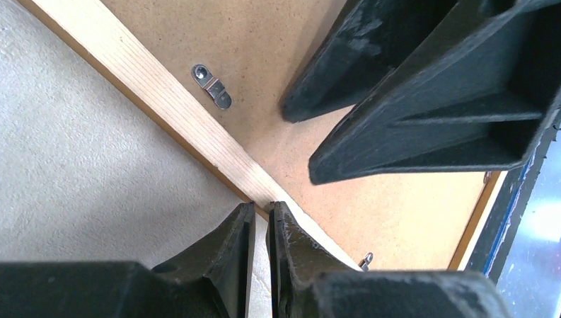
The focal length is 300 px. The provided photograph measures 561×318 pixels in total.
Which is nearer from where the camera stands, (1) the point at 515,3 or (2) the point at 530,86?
(1) the point at 515,3

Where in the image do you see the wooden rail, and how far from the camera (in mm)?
(151, 83), 110 mm

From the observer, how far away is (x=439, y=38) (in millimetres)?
89

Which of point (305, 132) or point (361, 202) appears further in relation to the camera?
point (361, 202)

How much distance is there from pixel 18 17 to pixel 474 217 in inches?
15.02

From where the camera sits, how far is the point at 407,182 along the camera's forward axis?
0.778 ft

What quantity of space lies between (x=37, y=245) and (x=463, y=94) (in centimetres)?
16.2

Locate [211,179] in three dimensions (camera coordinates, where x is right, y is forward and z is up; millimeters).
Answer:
(-34, 149, -10)

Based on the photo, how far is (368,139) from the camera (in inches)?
4.29

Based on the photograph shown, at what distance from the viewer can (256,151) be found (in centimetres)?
15.3

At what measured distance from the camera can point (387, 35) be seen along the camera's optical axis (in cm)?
13.7

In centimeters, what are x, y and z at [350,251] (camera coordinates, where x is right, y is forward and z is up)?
(4.8, 20.7, -6.3)

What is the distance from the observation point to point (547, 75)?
9.1 cm

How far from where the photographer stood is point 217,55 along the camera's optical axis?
13.6cm

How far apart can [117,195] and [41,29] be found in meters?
0.066

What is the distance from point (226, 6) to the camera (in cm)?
13.5

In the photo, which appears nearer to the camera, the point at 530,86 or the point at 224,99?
the point at 530,86

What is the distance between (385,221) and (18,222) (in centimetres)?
21.1
